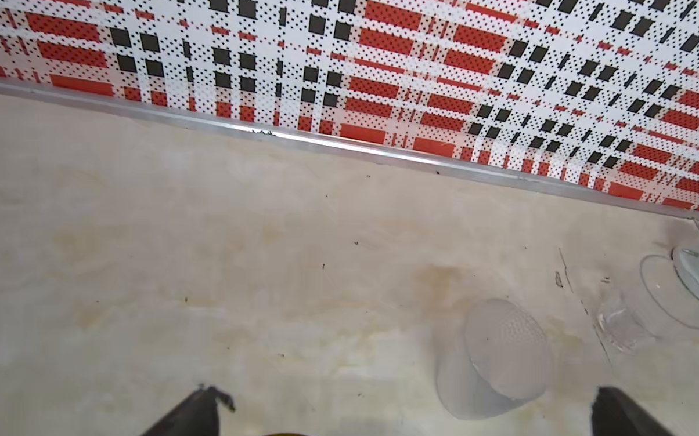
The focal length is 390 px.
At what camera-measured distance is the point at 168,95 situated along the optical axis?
553mm

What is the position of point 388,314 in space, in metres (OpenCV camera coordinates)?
(0.044, 0.093, 0.414)

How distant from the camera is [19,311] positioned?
36.3 cm

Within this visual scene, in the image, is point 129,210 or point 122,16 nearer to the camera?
point 129,210

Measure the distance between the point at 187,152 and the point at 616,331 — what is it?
54.4 centimetres

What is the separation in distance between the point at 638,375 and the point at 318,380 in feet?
1.186

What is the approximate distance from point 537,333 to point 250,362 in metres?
0.248

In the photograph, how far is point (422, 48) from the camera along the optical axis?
48.5 cm

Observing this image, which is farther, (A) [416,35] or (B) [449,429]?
(A) [416,35]

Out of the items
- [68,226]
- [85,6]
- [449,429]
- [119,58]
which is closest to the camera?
[449,429]

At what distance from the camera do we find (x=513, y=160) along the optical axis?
62.1 cm

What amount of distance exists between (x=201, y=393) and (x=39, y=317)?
34.0 cm

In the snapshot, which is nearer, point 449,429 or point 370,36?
point 449,429

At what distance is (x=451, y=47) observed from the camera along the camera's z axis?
1.577 feet

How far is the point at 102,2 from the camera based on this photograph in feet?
1.506

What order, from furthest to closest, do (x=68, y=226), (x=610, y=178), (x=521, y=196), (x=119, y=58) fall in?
(x=610, y=178) → (x=521, y=196) → (x=119, y=58) → (x=68, y=226)

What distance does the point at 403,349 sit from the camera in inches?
15.55

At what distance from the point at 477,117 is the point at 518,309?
0.326 metres

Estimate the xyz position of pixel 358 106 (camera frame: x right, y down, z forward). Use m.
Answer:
(0.017, -0.151, 0.559)

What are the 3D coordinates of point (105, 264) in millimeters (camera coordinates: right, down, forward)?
(-218, 38, 398)

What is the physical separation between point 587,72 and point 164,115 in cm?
57.3

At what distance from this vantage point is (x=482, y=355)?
29.7cm

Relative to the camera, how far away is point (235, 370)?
36.1 centimetres
